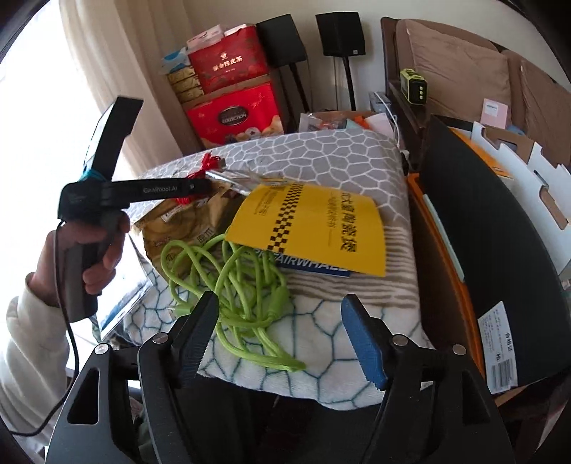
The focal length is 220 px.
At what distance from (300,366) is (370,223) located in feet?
0.424

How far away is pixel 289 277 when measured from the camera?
0.636 feet

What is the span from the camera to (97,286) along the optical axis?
0.495ft

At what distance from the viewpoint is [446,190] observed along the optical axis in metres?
0.217

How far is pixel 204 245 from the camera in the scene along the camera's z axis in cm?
19.7

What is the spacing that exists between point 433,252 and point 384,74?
1019mm

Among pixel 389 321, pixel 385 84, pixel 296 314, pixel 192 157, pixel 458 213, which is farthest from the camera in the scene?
pixel 385 84

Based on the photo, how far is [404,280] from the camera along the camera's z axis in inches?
6.34

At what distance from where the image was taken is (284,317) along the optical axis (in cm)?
16.9

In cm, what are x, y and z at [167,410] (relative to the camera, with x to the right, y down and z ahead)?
(-3.0, 4.6, 3.9)

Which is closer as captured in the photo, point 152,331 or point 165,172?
point 152,331

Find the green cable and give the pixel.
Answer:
(232, 281)

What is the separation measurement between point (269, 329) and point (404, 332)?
106mm

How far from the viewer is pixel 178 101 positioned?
72.8cm

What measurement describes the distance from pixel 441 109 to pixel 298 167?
0.727 m

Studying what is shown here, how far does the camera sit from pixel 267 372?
0.465ft

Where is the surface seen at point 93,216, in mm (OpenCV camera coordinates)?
(-146, -17, 127)

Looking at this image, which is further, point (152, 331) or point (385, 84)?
point (385, 84)
